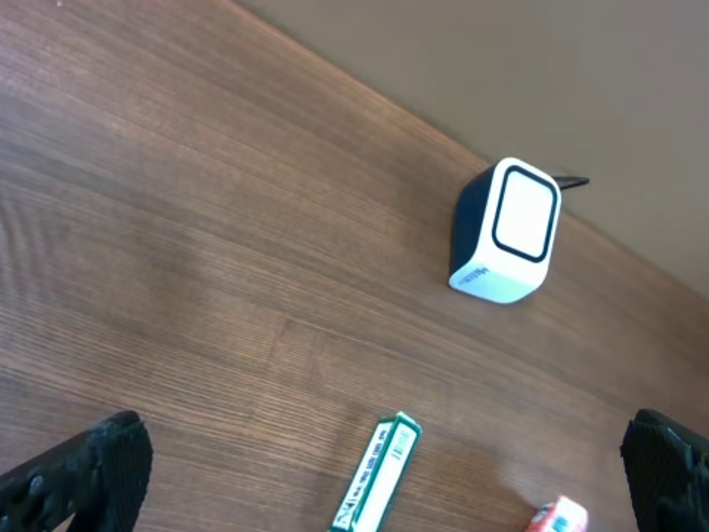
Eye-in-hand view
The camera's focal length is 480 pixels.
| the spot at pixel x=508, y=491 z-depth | 42.8 centimetres |
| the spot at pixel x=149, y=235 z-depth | 36.5 centimetres |
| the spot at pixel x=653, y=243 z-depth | 63.1 centimetres |
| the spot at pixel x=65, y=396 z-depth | 30.8 centimetres |
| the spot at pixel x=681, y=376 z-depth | 61.2 centimetres |
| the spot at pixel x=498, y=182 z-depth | 44.0 centimetres |
